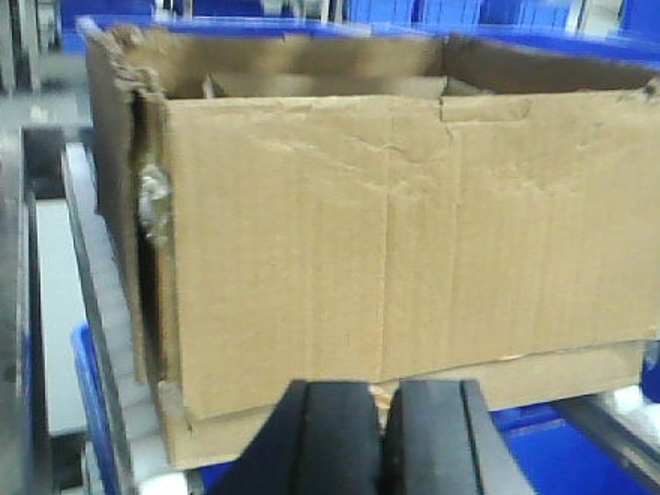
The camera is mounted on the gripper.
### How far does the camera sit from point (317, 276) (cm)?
Roughly 36.9 centimetres.

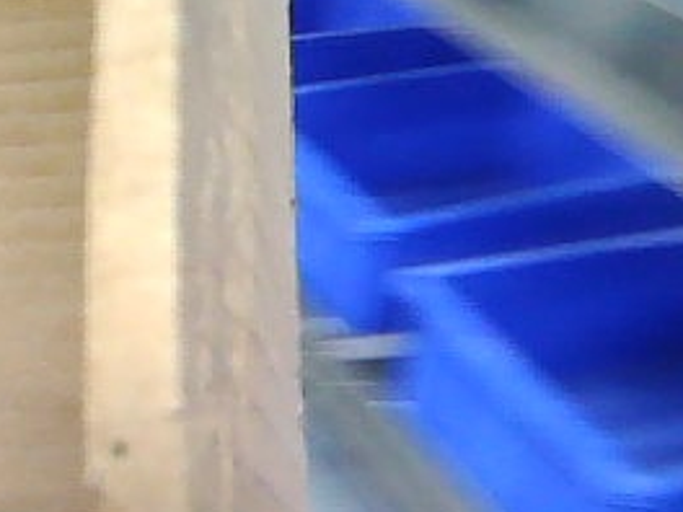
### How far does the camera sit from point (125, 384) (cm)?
Roughly 8.5 centimetres.

